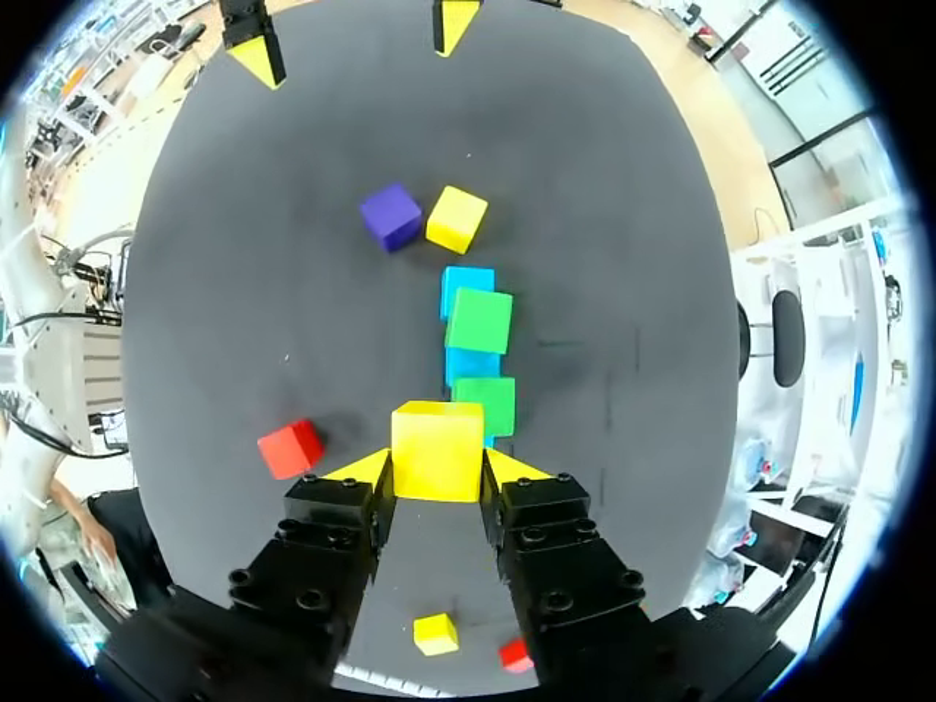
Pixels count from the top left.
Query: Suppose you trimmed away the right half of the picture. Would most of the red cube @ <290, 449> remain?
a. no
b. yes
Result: b
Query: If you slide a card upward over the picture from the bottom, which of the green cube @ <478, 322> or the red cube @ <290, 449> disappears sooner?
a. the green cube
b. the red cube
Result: b
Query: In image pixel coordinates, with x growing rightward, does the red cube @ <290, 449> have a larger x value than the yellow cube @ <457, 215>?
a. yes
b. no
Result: b
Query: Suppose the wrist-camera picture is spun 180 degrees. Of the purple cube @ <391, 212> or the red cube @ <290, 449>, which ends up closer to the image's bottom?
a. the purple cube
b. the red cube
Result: a
